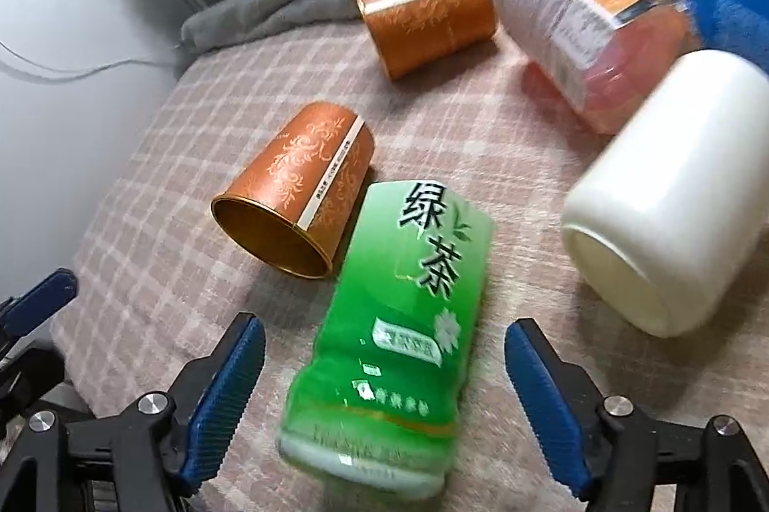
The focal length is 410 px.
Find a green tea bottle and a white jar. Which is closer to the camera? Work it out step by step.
Green tea bottle: at (397, 328), depth ≈ 13.2 cm
White jar: at (679, 195), depth ≈ 9.9 cm
Compare the depths: 9.9 < 13.2
Closer to the camera: white jar
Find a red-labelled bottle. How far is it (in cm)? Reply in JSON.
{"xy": [585, 22], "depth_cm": 14.5}
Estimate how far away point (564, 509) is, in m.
0.118
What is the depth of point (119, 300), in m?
0.313
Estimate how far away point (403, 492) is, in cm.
10.8
